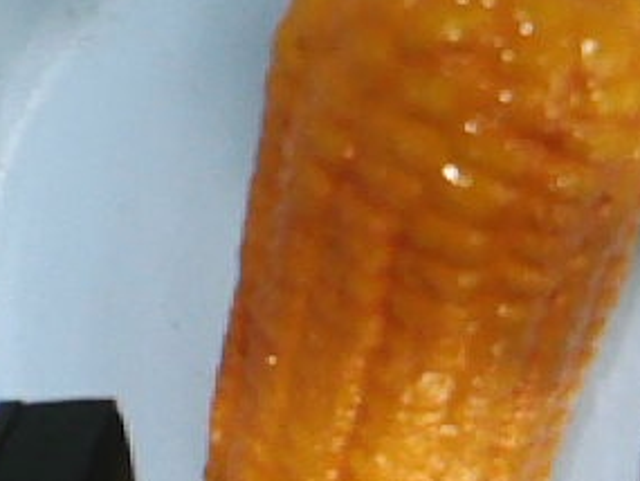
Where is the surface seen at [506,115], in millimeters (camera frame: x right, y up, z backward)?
(18, 12, -105)

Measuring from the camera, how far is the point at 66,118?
0.619 ft

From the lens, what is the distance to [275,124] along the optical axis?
12.6 centimetres

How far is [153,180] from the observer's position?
0.184m

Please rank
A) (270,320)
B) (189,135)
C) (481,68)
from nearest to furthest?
(481,68), (270,320), (189,135)

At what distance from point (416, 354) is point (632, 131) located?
32mm

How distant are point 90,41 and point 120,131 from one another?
0.61 inches

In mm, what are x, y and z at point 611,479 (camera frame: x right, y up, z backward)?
(42, -35, -161)

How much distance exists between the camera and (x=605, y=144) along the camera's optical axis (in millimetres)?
109

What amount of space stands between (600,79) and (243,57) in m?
0.077

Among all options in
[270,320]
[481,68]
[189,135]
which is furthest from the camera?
[189,135]

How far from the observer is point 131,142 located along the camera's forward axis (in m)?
0.185

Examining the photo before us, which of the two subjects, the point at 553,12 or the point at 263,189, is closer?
the point at 553,12

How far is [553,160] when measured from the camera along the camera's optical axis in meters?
0.107

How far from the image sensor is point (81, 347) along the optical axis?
0.654ft

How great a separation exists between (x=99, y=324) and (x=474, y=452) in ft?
0.304

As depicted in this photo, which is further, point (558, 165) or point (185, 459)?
point (185, 459)

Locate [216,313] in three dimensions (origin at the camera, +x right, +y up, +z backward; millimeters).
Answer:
(-17, -12, -185)

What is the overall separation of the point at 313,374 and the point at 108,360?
8.2 cm

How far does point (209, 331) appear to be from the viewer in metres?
0.187

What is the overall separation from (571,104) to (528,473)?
4.7 centimetres

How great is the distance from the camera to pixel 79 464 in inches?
3.95

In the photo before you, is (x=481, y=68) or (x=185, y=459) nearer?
(x=481, y=68)
